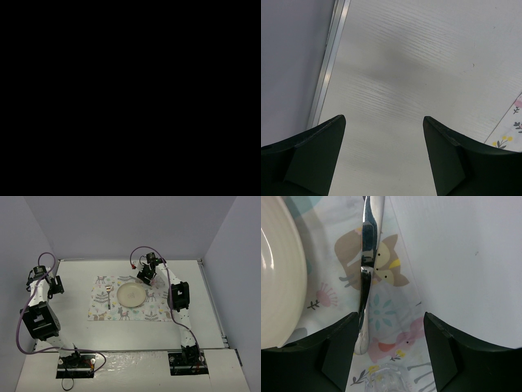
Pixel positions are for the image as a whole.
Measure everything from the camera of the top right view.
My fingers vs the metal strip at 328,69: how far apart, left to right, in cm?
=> Left by 9.0 centimeters.
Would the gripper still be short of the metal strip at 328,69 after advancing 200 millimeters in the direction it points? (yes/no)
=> No.
